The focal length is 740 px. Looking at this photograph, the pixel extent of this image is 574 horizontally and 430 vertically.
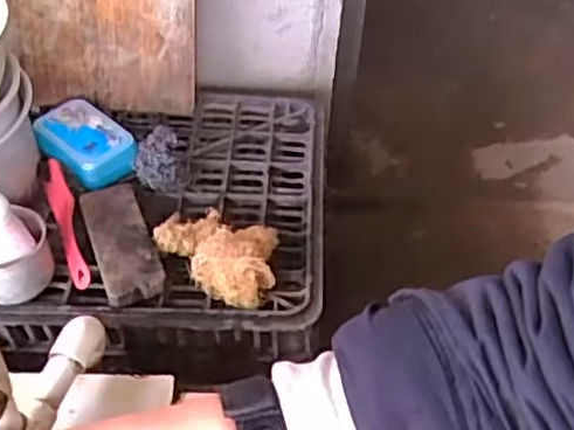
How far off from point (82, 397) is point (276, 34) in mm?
581

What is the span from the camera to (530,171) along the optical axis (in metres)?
1.297

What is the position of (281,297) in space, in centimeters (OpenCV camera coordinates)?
(-0.6, 8.0, 71.8)

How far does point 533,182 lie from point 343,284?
1.264 ft

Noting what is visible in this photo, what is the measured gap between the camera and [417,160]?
129.4 cm

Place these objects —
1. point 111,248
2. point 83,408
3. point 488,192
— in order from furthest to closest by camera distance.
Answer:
point 488,192 > point 111,248 > point 83,408

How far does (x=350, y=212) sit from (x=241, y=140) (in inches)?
14.71

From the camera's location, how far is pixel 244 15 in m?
1.003

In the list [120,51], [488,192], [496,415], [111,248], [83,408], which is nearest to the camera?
[496,415]

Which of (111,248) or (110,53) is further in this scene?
(110,53)

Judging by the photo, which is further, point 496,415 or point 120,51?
point 120,51

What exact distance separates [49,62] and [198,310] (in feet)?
1.240

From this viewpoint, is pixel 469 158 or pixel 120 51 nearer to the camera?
pixel 120 51

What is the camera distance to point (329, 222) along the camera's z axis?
121.9cm

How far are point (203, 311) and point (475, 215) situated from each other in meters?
0.667

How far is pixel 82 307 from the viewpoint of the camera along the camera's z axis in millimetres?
710

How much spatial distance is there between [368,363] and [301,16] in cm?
78.6

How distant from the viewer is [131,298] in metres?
0.701

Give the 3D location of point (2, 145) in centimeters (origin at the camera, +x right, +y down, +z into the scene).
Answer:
(-27.4, -6.7, 71.8)

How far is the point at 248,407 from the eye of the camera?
300 millimetres

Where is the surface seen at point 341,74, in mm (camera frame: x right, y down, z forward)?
(86, -219, 1151)

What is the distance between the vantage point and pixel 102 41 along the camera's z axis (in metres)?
0.870

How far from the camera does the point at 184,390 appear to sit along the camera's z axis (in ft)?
2.154
